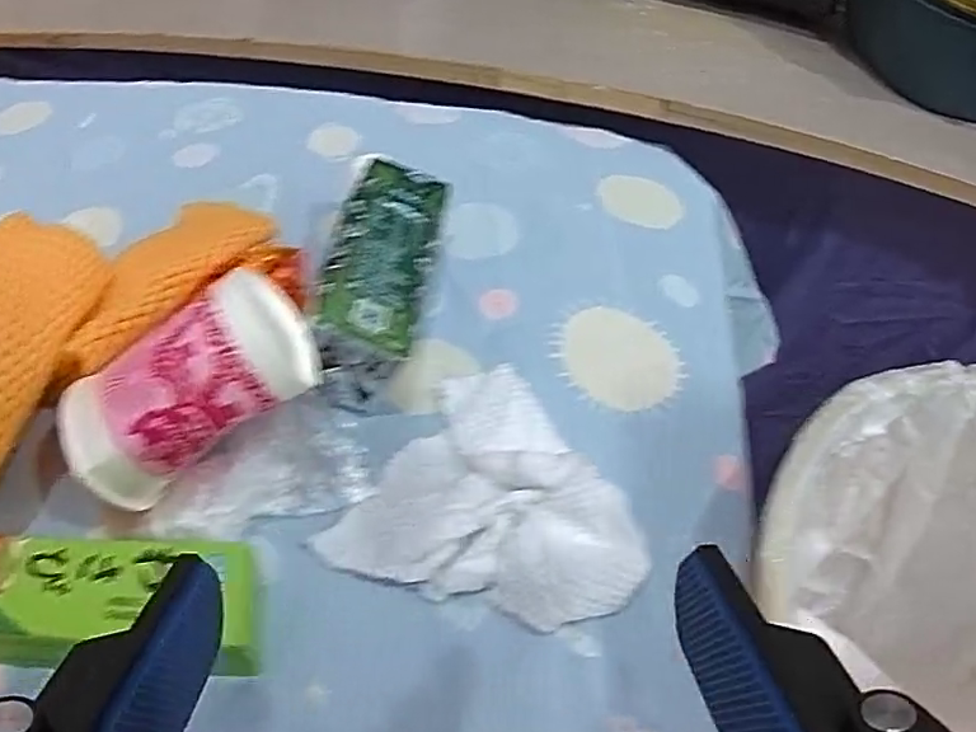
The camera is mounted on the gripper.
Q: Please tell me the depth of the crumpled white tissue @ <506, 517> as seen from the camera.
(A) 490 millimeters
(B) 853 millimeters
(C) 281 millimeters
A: (C)
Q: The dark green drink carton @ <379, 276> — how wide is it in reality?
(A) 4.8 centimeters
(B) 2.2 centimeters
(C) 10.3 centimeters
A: (A)
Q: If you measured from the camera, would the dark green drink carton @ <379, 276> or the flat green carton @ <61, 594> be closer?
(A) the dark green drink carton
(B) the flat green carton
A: (B)
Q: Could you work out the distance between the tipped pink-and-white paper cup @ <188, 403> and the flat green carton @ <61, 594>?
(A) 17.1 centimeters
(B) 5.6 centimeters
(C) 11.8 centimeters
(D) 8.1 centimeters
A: (D)
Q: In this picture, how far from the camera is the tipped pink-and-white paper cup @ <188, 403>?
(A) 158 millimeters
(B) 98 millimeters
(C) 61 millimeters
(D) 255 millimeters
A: (D)
